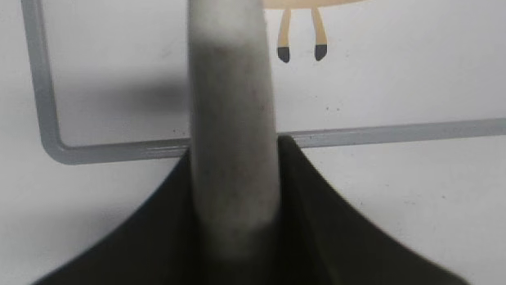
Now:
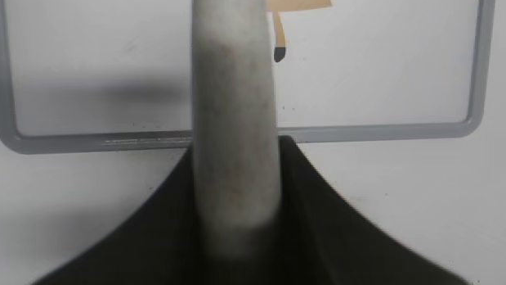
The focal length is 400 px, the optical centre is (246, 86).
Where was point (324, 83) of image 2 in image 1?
[370, 81]
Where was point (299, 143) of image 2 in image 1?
[344, 145]
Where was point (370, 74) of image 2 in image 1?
[421, 68]
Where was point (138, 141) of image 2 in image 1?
[178, 147]
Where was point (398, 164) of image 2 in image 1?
[455, 165]
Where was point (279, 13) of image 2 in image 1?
[318, 8]
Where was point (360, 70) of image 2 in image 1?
[408, 64]
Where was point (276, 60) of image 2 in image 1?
[317, 58]
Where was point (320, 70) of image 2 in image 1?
[365, 67]
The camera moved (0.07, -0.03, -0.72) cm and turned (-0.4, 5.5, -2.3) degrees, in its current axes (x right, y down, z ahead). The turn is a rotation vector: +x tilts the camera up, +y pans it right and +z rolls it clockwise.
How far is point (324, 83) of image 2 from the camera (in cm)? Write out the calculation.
In image 1: (370, 81)
Lens distortion: small
Without the rotation = (370, 81) rotated by (0.4, -5.5, 2.3) degrees = (329, 82)
Shift in x = 329 - 324 = 5 px, too small to triangulate
Depth by eye ~ 18.4 cm
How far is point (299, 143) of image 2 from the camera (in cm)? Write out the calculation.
In image 1: (344, 145)
Lens distortion: small
Without the rotation = (344, 145) rotated by (0.4, -5.5, 2.3) degrees = (302, 144)
Shift in x = 302 - 299 = 3 px, too small to triangulate
Depth by eye ~ 19.5 cm
